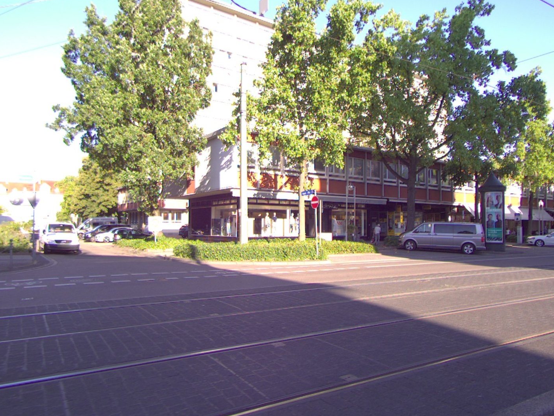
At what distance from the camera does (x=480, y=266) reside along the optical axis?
56.1 ft

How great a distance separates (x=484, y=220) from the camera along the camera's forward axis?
28.7 meters

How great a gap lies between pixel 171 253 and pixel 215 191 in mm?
7997

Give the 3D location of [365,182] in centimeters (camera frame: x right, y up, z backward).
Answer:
(771, 213, -3493)

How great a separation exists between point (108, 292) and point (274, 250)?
9538mm

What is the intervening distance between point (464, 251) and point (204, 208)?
65.9ft

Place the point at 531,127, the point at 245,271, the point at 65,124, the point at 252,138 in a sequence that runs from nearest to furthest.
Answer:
the point at 245,271 < the point at 252,138 < the point at 65,124 < the point at 531,127

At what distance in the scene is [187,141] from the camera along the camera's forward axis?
89.8ft

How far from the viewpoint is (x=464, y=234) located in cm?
2575

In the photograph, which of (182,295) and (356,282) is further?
(356,282)

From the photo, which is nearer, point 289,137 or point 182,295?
point 182,295

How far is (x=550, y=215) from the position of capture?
6125 centimetres

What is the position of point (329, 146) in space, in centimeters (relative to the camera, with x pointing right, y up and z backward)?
(343, 387, -2599)

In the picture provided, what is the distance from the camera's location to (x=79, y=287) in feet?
36.1

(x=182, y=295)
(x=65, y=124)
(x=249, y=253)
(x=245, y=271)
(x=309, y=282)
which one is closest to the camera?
(x=182, y=295)

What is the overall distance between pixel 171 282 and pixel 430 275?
8582mm

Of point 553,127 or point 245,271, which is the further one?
point 553,127

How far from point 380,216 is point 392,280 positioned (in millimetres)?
30144

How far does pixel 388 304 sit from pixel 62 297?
7.66 metres

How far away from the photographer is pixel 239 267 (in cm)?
1754

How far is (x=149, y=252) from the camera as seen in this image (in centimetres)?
2481

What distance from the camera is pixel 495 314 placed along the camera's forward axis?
7309 mm

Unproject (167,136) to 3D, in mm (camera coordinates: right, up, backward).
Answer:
(-7492, 4701, -26062)
